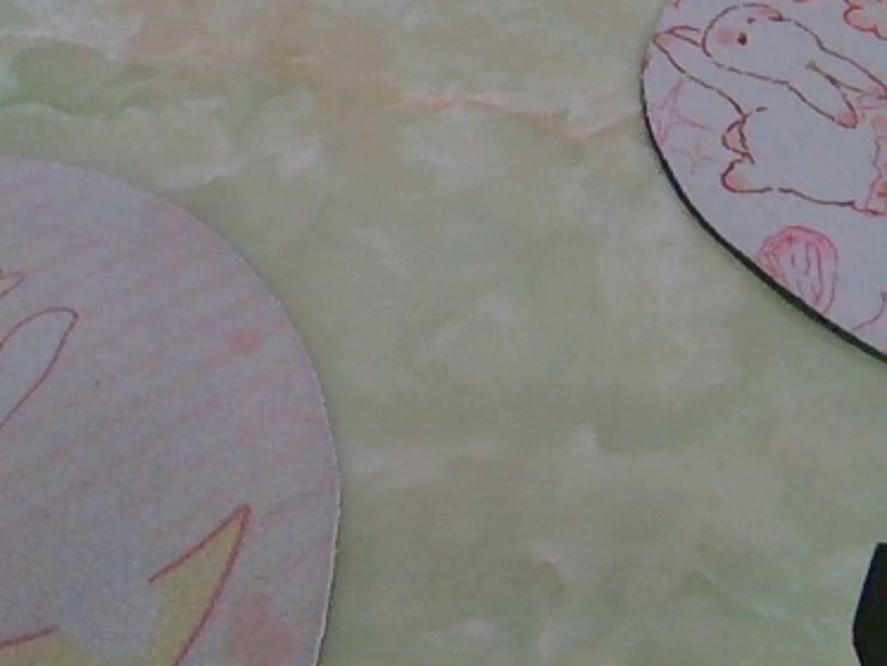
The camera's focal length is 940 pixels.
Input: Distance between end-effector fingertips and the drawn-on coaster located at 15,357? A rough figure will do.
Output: 12 cm
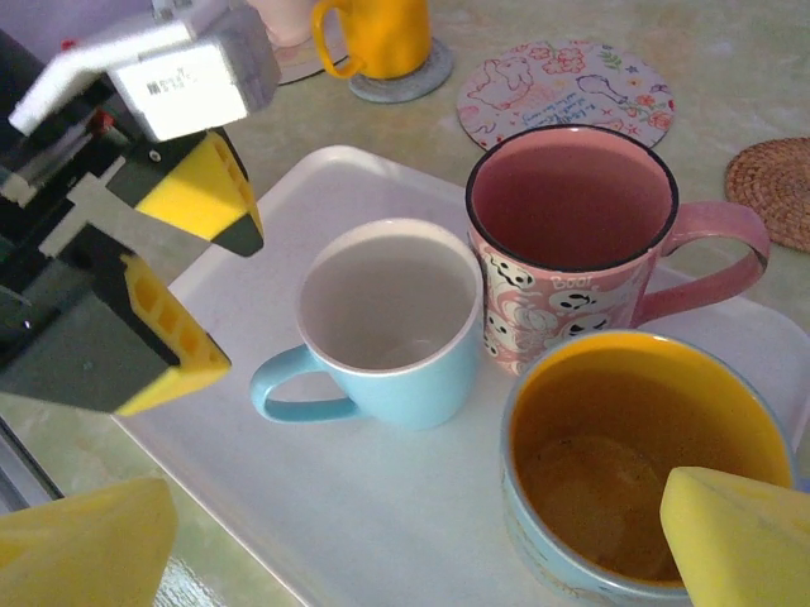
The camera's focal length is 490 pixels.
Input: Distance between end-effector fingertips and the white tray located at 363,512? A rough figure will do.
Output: 19 cm
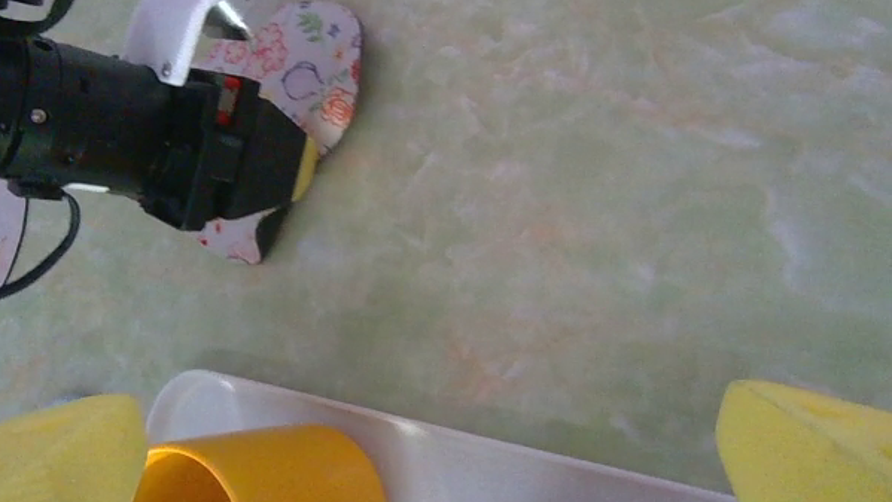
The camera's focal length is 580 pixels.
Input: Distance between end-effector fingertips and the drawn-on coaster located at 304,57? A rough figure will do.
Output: 29 cm
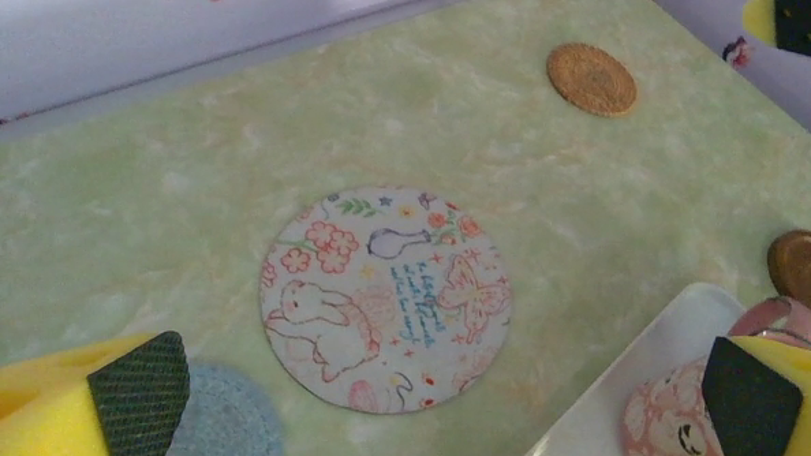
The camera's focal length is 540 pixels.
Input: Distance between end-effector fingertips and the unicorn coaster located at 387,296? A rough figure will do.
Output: 30 cm
